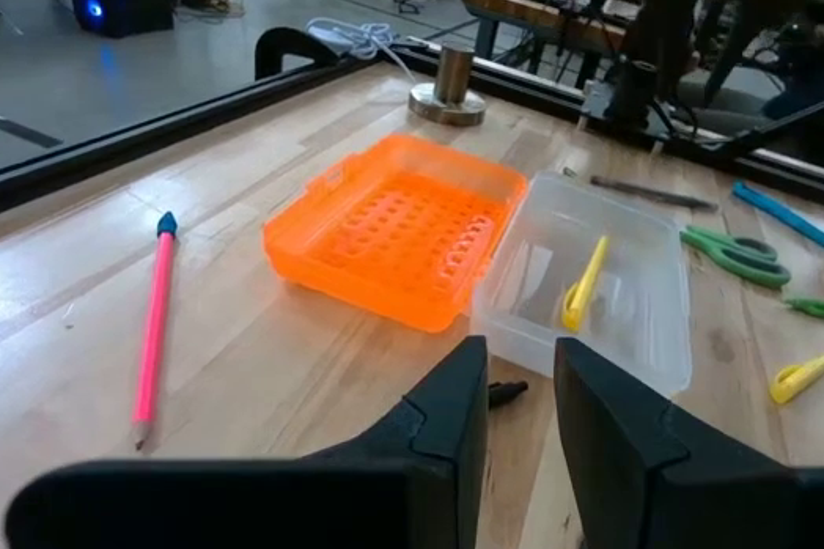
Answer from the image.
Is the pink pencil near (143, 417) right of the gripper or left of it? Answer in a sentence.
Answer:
Compared with the jaws, the pink pencil is off to the left.
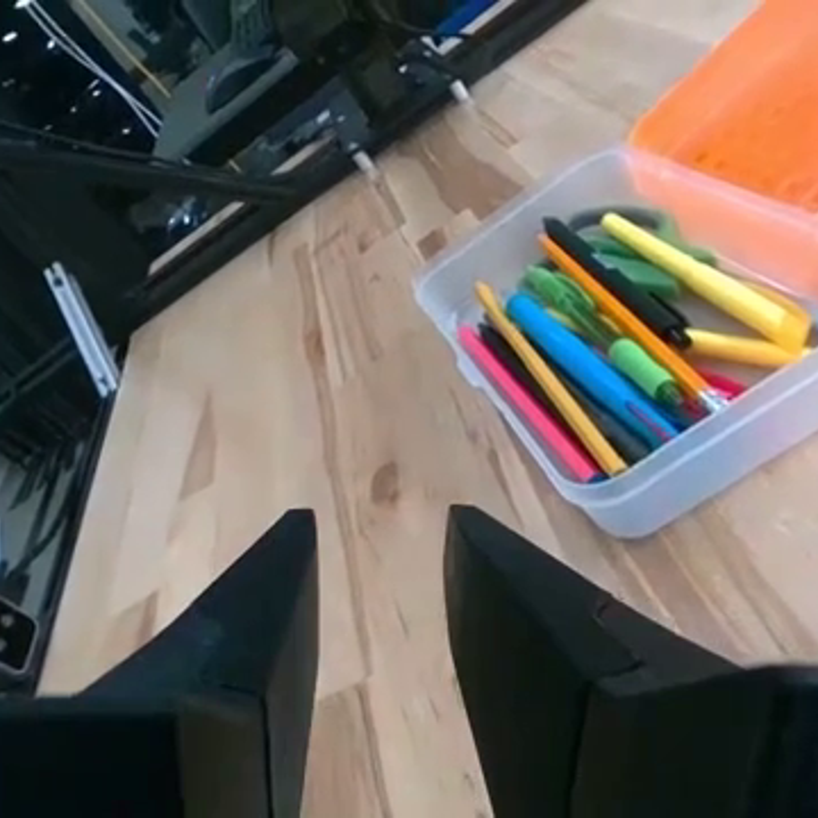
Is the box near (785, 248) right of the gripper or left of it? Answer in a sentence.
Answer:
Compared with the jaws, the box near (785, 248) is off to the right.
